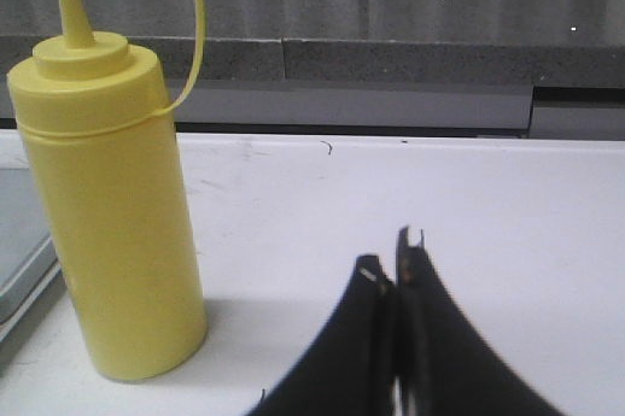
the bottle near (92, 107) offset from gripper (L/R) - Left 12.1 cm
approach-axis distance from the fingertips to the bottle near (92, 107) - 13.2 cm
